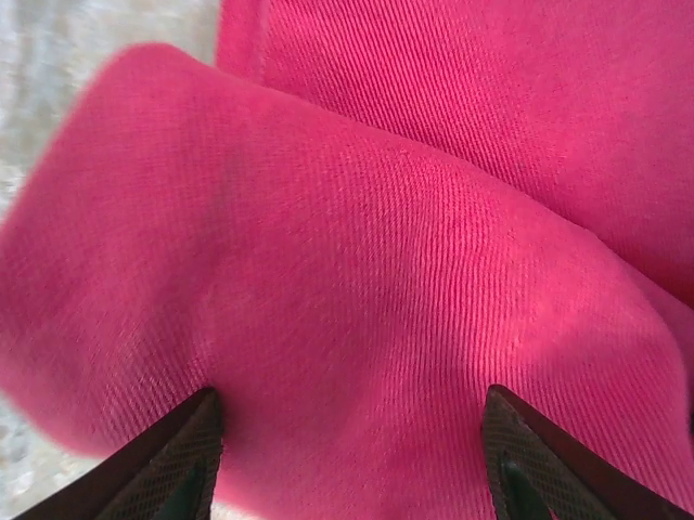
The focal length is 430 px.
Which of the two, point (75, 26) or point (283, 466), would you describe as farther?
point (75, 26)

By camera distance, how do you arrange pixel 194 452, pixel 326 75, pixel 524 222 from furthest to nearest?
pixel 326 75, pixel 524 222, pixel 194 452

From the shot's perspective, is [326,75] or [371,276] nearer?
[371,276]

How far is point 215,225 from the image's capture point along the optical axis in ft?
0.31

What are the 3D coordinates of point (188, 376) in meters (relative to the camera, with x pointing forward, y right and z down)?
(0.094, -0.035, 0.025)

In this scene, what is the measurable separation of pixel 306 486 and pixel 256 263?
54 millimetres

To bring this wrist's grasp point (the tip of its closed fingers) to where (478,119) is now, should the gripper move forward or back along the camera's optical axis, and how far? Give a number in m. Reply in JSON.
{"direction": "forward", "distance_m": 0.030}

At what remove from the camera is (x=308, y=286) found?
3.80 inches

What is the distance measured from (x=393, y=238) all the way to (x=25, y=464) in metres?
0.22

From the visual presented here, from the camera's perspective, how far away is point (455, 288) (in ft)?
0.32

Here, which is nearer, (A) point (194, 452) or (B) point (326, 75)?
(A) point (194, 452)

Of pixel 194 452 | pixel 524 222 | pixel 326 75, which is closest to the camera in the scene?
pixel 194 452

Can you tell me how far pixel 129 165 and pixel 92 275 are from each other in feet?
0.08

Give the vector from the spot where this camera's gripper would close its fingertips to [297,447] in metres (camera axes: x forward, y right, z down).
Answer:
(0.002, -0.013, 0.010)

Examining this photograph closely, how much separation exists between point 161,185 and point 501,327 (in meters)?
0.08

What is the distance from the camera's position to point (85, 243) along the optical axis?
0.09 metres

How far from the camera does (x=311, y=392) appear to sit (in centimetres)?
9.7

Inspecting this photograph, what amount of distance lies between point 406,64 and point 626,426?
0.363 feet

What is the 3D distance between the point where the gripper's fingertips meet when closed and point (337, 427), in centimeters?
0.6

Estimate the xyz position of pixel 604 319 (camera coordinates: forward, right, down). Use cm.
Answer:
(10.2, 6.3, 1.3)

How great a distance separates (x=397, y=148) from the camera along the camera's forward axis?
0.10 meters

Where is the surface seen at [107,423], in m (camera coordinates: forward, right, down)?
(0.089, -0.051, 0.034)

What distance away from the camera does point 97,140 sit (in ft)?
0.31

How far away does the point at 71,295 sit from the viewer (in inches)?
3.60

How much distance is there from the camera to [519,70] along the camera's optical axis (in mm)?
124

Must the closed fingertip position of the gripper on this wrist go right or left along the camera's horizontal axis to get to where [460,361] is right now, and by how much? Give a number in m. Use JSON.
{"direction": "right", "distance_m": 0.025}

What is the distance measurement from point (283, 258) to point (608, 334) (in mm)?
80
